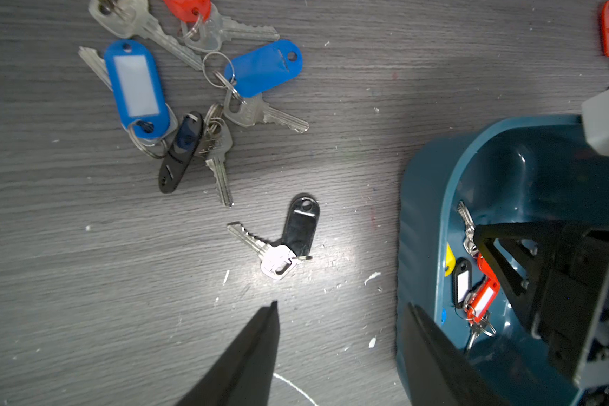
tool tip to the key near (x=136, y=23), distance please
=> 171 mm.
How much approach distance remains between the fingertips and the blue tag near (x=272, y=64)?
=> 100 mm.
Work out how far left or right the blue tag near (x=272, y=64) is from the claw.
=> 38 mm to the left.
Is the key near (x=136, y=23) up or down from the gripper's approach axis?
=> Up.
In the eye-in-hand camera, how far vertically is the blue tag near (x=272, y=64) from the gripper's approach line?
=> 86 mm up.
